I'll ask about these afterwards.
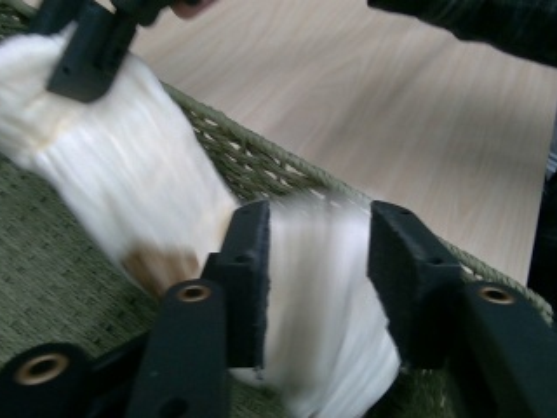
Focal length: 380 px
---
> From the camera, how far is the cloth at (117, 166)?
approximately 0.166 m
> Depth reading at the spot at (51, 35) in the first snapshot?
approximately 0.155 m
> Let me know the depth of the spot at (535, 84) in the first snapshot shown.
approximately 0.478 m
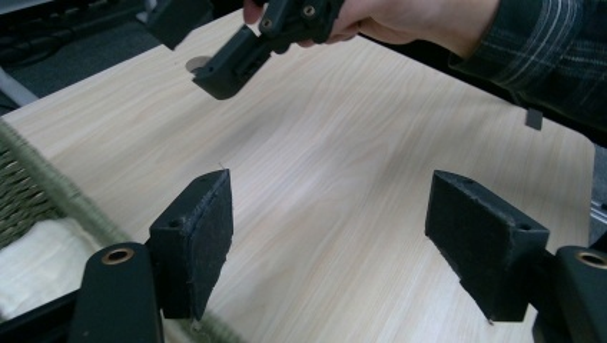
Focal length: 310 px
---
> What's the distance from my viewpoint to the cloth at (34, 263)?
approximately 0.240 m
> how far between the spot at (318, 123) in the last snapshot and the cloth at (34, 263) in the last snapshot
approximately 0.310 m
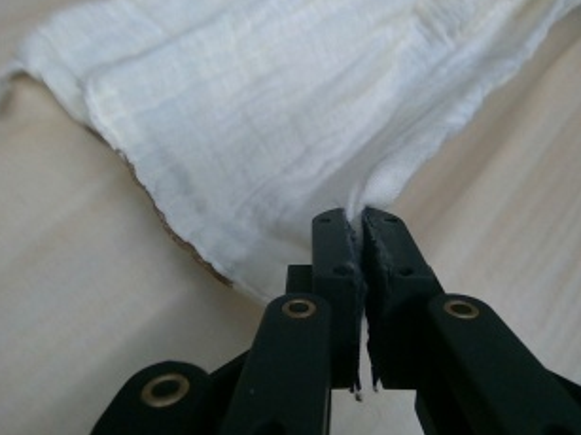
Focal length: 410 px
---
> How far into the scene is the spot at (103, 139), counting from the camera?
approximately 0.161 m
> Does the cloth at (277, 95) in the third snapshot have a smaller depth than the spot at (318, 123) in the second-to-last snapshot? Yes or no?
yes
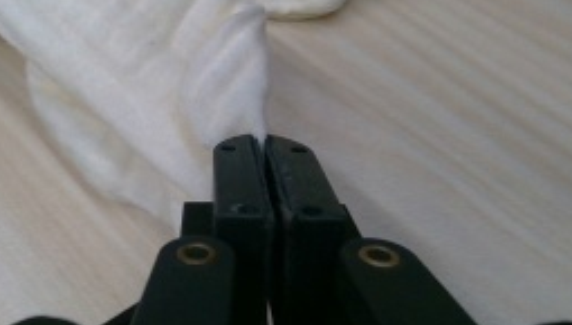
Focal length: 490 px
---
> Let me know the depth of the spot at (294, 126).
approximately 0.144 m
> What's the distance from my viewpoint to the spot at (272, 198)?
approximately 0.089 m
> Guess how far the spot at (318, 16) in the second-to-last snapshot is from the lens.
approximately 0.195 m
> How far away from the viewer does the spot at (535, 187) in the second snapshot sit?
approximately 0.372 m
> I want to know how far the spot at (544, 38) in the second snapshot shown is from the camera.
approximately 0.245 m
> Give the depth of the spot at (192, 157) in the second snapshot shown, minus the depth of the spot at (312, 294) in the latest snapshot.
0.265 m
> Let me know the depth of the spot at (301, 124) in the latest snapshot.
approximately 0.145 m
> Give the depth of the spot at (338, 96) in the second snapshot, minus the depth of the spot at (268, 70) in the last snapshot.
0.323 m
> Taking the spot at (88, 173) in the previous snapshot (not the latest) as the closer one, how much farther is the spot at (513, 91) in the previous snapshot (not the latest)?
approximately 0.050 m
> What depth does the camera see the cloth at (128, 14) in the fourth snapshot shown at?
approximately 0.122 m
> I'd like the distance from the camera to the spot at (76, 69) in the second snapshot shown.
approximately 1.413 m
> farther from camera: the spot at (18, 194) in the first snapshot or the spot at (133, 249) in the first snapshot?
the spot at (18, 194) in the first snapshot
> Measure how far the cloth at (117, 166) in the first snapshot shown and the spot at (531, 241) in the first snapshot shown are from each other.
approximately 0.357 m
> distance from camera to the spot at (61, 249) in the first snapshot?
approximately 0.270 m
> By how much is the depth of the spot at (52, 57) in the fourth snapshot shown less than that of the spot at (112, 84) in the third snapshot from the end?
0.279 m
